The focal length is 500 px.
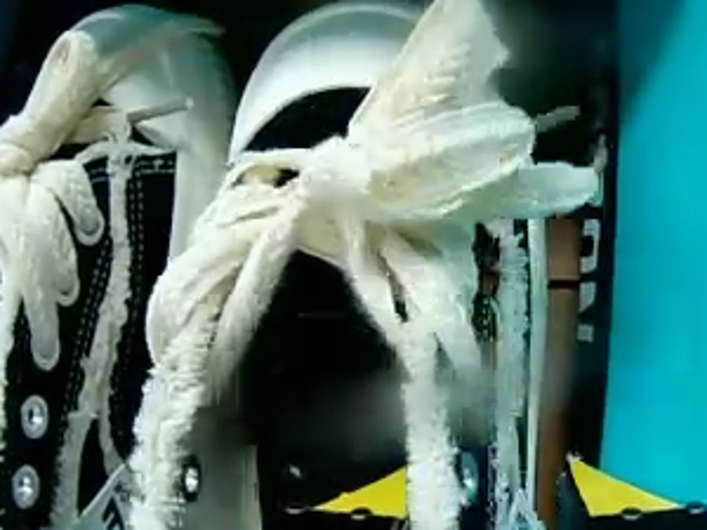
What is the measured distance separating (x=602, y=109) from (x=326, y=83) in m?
0.100

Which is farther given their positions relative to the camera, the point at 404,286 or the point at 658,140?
the point at 658,140

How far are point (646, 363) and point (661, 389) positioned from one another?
0.033 ft

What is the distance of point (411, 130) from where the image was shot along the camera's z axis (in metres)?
0.091

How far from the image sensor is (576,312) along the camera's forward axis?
161 mm

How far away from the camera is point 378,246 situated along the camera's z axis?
9.8 cm

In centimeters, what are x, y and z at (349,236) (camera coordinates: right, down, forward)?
(-0.1, -0.5, 9.7)

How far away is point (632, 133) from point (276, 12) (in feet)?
0.494

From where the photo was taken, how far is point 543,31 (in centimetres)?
16.9

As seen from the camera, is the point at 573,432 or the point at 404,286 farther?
the point at 573,432

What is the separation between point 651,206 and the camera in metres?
0.122

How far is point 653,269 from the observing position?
0.118m

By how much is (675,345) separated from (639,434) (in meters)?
0.030

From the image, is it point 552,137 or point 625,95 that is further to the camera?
point 552,137

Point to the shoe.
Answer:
(347,368)

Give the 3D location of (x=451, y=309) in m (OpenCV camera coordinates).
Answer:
(0.019, 0.009, 0.094)

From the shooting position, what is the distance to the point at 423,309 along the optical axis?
0.094 metres

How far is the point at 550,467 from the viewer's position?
6.21 inches
